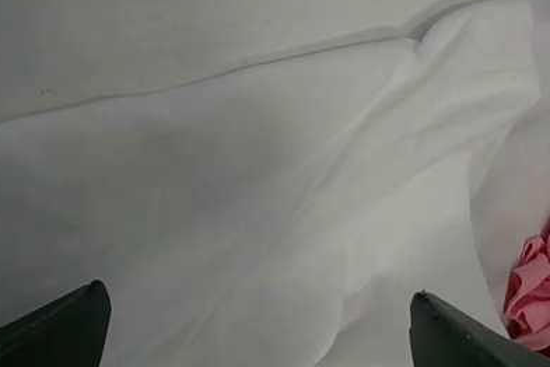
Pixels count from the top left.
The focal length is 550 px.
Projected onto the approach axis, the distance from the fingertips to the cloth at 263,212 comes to 5.8 centimeters.
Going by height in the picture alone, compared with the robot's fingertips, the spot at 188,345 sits lower.
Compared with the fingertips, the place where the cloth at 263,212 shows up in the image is higher.
